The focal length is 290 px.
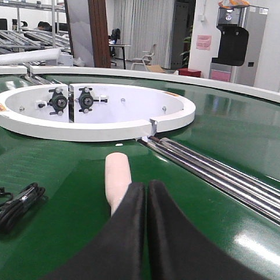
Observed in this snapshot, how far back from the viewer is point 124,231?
0.080 m

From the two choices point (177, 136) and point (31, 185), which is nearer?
point (31, 185)

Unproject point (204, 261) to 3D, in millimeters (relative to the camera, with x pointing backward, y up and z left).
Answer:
(-65, -27, -14)

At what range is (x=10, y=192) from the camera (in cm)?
47.2

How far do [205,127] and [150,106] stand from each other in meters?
0.345

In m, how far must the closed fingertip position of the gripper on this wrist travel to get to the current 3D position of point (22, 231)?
0.321

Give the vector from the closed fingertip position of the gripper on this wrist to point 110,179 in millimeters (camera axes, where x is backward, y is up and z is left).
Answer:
(-293, -30, 44)

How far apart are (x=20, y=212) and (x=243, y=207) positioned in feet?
1.100

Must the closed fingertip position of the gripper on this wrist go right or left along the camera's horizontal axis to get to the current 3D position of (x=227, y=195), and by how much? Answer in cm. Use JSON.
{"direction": "right", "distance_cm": 15.1}

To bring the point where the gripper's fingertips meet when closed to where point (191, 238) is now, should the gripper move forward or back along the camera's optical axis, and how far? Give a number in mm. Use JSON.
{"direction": "back", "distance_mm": 45}

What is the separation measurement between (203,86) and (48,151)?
1161mm

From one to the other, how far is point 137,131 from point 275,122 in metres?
0.541

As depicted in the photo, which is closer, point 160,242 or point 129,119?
point 160,242

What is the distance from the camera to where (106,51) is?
6.898 ft

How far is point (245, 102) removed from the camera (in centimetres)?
125.7

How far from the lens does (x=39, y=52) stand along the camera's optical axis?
6.345 ft

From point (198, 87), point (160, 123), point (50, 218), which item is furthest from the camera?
point (198, 87)

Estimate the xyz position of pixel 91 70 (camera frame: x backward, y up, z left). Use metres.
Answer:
(-1.685, 0.411, 0.285)

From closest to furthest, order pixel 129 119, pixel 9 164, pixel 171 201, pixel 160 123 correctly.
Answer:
pixel 171 201, pixel 9 164, pixel 160 123, pixel 129 119

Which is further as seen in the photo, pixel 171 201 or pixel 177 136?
pixel 177 136

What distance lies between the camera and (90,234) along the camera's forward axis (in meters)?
0.388

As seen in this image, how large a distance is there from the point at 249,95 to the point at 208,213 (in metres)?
1.114

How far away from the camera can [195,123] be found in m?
0.904

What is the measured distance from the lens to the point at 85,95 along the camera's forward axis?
3.804 feet

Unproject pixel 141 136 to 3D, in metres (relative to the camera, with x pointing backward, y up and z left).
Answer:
(-0.724, 0.008, -0.004)

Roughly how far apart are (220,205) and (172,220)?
16.24 inches

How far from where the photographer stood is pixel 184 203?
1.544ft
